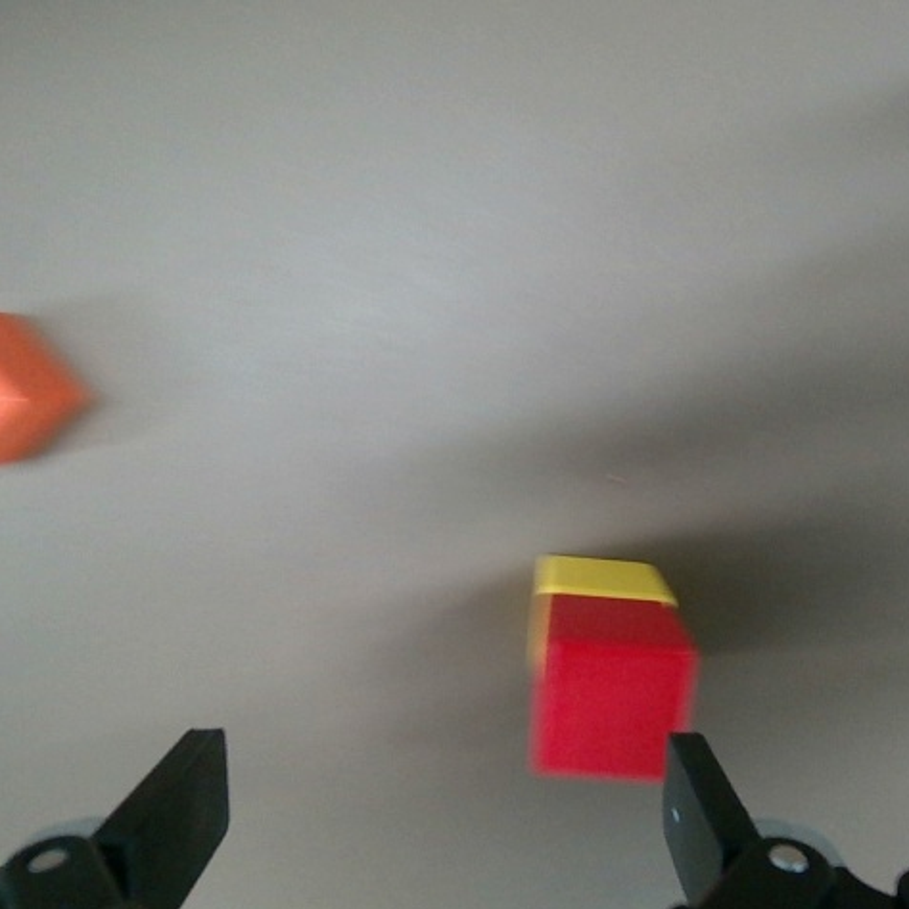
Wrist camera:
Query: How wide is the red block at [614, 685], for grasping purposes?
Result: 4.8 centimeters
